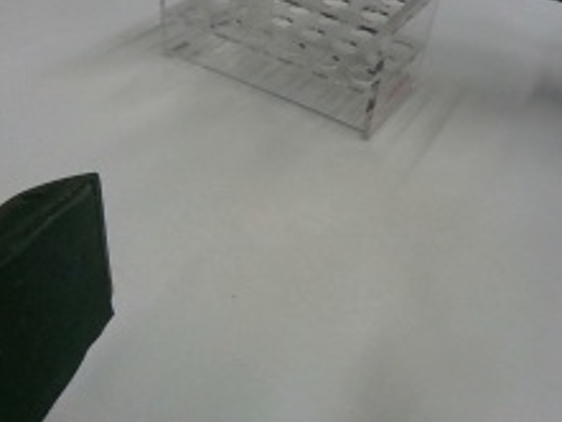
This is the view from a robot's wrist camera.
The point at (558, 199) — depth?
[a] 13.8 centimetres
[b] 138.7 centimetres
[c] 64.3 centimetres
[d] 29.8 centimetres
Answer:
[d]
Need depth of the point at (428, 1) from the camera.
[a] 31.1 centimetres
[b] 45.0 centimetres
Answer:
[a]
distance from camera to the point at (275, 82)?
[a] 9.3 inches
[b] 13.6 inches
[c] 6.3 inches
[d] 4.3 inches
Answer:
[b]
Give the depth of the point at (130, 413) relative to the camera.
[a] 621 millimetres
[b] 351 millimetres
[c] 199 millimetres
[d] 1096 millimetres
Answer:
[c]
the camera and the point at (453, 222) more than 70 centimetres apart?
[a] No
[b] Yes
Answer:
[a]
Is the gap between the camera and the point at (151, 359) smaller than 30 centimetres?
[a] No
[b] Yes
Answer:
[b]
